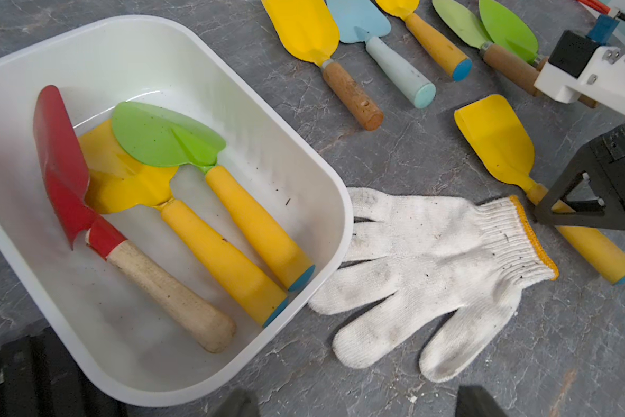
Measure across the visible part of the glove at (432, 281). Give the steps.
Real size ≈ 14.0 cm
Edge pixels: (426, 379), (439, 196)
Apparent size = √((439 − 426)² + (379 − 196)²) = 183 px
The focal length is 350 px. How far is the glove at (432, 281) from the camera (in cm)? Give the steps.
Depth = focal length × real size ÷ apparent size = 350 × 14.0 ÷ 183 = 26.8 cm
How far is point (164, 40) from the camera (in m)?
0.282
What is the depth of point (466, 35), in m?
0.446
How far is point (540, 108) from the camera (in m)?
0.415
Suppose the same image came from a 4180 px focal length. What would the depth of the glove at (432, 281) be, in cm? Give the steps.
Depth = focal length × real size ÷ apparent size = 4180 × 14.0 ÷ 183 = 319.8 cm
